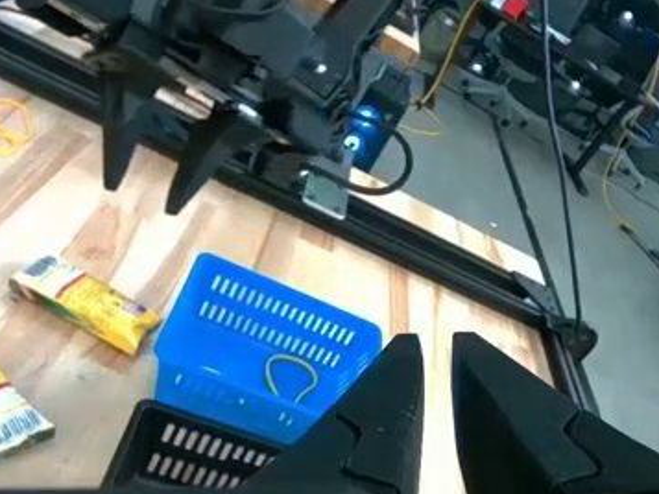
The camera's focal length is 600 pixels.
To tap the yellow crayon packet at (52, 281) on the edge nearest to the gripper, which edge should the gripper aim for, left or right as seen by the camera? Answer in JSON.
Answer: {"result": "right"}
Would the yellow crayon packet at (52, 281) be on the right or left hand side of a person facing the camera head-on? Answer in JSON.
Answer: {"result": "right"}
